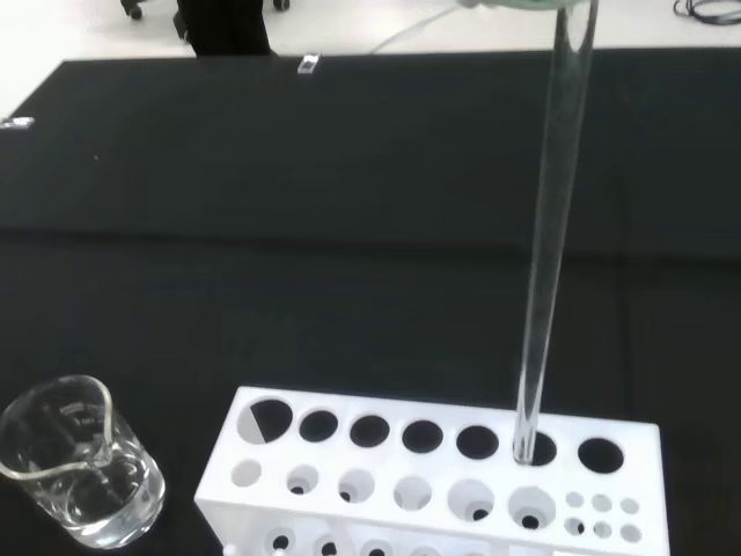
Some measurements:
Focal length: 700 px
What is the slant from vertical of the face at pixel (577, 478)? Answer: Approximately 88 deg.
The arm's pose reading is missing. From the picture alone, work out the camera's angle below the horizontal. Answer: Approximately 44 deg.
